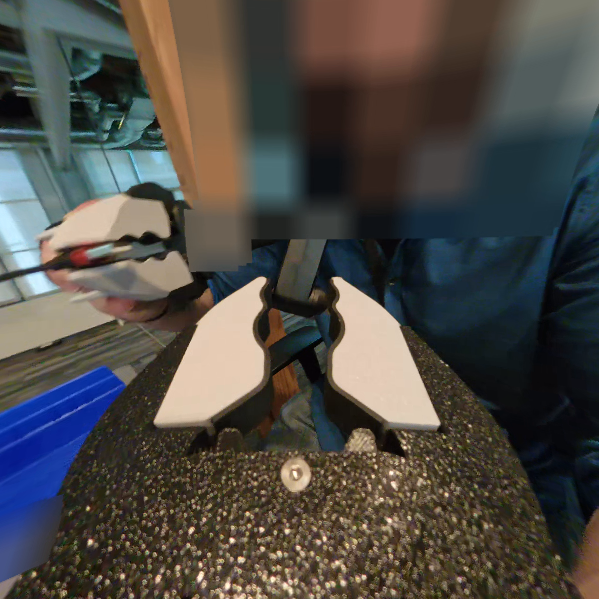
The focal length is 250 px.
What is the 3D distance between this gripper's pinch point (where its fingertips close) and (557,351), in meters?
0.293

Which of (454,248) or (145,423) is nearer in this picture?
(145,423)

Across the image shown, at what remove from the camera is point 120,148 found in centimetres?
422.3

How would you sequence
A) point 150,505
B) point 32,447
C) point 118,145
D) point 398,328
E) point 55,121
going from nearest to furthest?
point 150,505 < point 398,328 < point 32,447 < point 55,121 < point 118,145

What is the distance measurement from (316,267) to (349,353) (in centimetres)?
6.0

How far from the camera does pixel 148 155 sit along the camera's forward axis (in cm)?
456.8

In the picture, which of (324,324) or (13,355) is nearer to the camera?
(324,324)

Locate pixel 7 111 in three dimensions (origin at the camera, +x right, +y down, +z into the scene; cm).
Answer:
(-356.8, -228.9, 306.6)

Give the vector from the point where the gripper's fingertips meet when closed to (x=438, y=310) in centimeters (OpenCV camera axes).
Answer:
(18.4, 2.4, 18.8)

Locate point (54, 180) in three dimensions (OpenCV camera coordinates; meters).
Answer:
(-3.559, -1.724, 3.650)

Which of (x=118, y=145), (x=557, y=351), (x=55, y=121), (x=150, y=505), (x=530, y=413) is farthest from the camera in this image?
(x=118, y=145)

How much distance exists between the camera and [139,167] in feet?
14.766

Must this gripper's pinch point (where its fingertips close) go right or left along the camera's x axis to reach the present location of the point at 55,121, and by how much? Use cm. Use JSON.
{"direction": "left", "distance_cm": 235.7}

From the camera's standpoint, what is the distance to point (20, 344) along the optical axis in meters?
3.699

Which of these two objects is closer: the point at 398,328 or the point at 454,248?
the point at 398,328

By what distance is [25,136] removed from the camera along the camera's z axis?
311.1 cm

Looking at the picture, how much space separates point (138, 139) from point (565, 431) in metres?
5.313

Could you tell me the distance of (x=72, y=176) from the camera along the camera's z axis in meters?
3.738

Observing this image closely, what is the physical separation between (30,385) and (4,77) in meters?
3.056

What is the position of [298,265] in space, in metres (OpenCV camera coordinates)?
(-0.001, -0.018, 0.129)

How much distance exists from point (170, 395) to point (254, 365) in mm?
24

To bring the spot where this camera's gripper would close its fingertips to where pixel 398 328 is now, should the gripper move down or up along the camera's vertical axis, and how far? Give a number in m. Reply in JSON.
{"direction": "down", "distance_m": 0.020}

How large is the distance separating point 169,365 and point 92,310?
538.1 cm

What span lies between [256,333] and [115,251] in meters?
0.098

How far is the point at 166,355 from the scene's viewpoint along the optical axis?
0.262 feet

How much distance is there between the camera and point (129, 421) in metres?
0.062

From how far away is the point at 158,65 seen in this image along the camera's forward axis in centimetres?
68.9
